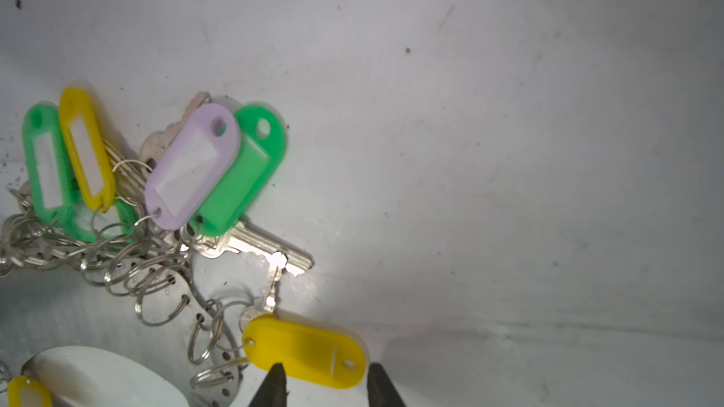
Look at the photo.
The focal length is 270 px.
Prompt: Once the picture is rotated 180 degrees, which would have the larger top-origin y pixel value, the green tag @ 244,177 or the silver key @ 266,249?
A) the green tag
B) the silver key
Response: A

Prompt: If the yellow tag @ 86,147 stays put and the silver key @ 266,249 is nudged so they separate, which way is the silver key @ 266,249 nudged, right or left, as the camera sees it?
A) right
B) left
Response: A

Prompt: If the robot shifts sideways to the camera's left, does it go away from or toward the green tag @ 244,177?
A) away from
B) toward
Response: B

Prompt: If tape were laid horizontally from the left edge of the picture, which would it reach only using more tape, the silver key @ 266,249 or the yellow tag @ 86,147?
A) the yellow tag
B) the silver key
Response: B

